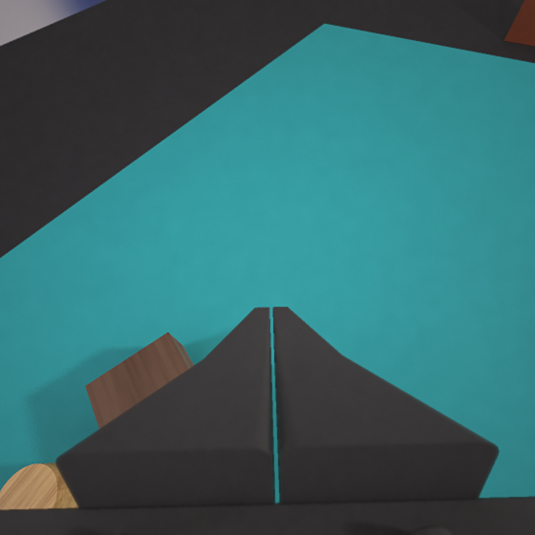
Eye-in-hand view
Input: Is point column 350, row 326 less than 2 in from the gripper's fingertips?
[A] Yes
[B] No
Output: [B]
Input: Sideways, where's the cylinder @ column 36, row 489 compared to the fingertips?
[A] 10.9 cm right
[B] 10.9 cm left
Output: [B]
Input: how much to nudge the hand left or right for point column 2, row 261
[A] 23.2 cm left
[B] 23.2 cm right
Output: [A]
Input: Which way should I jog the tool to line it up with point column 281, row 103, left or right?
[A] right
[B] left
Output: [A]
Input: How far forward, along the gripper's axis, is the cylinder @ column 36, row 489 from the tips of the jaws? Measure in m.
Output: 0.006 m
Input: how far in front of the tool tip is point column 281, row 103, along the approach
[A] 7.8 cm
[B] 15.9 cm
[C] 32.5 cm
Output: [C]
